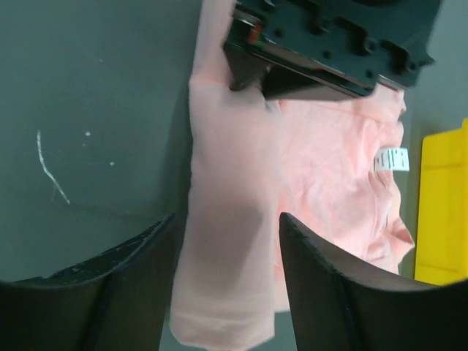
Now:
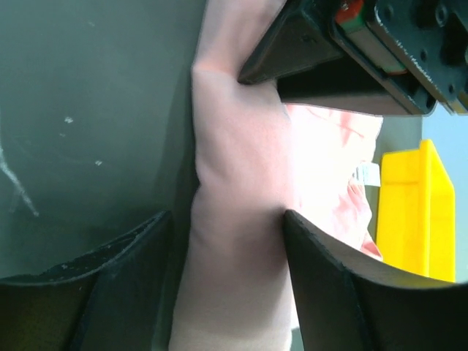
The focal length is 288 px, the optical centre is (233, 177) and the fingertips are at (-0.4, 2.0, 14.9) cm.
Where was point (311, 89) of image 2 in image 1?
[283, 86]
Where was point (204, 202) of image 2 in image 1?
[197, 197]
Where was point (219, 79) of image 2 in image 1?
[209, 87]
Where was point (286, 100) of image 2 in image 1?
[272, 97]
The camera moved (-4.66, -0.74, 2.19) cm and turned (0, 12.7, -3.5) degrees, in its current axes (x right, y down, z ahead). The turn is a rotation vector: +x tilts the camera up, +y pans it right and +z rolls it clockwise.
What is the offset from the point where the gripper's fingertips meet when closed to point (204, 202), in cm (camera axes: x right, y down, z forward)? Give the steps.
Match in image 1: (197, 197)
Lens distortion: small
With the camera's turn undone = (197, 197) rotated by (0, -12.7, 3.5) degrees = (128, 194)
Parallax in x = 128 - 204 = -76 px
Pixels from centre = 128 - 233 = -105 px
Depth = (focal length * move right - pixels from centre * move ahead) / parallax = (288 * (-4.66) - (-105) * 2.19) / (-76) = (-1342.08 - (-229.95)) / (-76) = -1112.13 / (-76) = 14.6 cm
Right of the camera = (x - centre x) * depth / focal length = (204 - 233) * 14.6 / 288 = -1.5 cm
Down from the camera = (y - centre y) * depth / focal length = (202 - 177) * 14.6 / 288 = 1.3 cm
Offset = (right, down, depth) - fingertips = (-1.5, 1.3, 14.6) - (-0.4, 2.0, 14.9) = (-1.1, -0.7, -0.3) cm
If I closed now, would that point be between the fingertips? yes
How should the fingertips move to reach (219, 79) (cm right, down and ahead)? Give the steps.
Match in image 1: (209, 87)
Lens distortion: small
With the camera's turn undone = (209, 87) rotated by (0, -12.7, 3.5) degrees = (148, 80)
Parallax in x = 148 - 219 = -71 px
Pixels from centre = 148 - 233 = -85 px
Depth = (focal length * move right - pixels from centre * move ahead) / parallax = (288 * (-4.66) - (-85) * 2.19) / (-71) = (-1342.08 - (-186.15)) / (-71) = -1155.93 / (-71) = 16.3 cm
Right of the camera = (x - centre x) * depth / focal length = (219 - 233) * 16.3 / 288 = -0.8 cm
Down from the camera = (y - centre y) * depth / focal length = (79 - 177) * 16.3 / 288 = -5.5 cm
Offset = (right, down, depth) - fingertips = (-0.8, -5.5, 16.3) - (-0.4, 2.0, 14.9) = (-0.4, -7.5, 1.4) cm
If I closed now, would that point be between the fingertips? no
